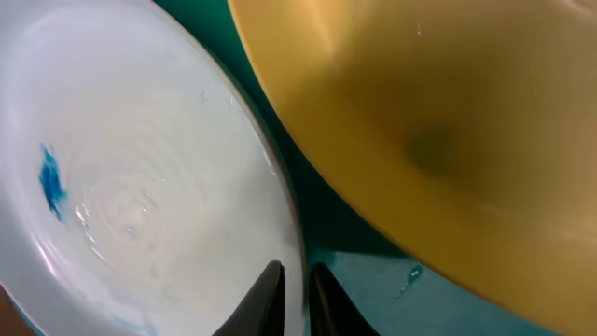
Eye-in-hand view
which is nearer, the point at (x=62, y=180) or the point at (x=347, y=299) point at (x=347, y=299)
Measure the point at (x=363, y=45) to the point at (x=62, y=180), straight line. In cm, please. 14.8
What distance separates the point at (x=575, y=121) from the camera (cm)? 7.2
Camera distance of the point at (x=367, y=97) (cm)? 8.6
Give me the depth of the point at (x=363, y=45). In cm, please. 8.3
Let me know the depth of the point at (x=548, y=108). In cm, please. 7.3
